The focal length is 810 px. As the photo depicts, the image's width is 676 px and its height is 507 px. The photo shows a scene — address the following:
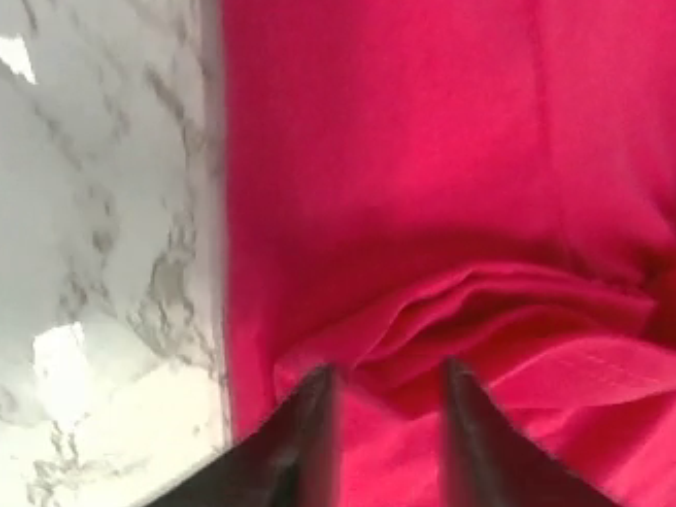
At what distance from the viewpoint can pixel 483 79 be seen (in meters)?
0.17

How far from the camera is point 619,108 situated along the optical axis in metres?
0.20

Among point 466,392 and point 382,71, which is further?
point 382,71

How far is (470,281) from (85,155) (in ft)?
0.27

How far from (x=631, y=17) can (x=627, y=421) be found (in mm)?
122

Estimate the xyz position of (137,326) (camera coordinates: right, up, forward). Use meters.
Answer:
(-0.038, -0.014, 0.155)

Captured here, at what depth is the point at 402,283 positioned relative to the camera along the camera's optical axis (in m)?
0.17

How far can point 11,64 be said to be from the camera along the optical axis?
0.12 meters

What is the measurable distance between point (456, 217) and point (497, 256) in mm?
15

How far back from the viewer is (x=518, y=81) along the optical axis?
17.0 centimetres

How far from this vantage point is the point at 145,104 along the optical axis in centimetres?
13.9

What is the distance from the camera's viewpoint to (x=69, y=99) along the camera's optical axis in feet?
0.43

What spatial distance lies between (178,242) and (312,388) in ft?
0.13

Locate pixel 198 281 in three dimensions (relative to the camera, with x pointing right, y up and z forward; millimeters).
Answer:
(-27, -5, 159)

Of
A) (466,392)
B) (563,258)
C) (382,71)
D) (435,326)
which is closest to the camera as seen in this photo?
(466,392)

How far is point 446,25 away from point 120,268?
0.08 m

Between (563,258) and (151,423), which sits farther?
(563,258)

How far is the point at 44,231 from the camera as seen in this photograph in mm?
137

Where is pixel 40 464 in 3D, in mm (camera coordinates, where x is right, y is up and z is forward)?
(-56, -40, 154)

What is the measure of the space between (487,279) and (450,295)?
0.034ft

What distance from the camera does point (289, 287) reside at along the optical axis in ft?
0.54

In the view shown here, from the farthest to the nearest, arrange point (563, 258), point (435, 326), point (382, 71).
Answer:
point (563, 258) → point (435, 326) → point (382, 71)
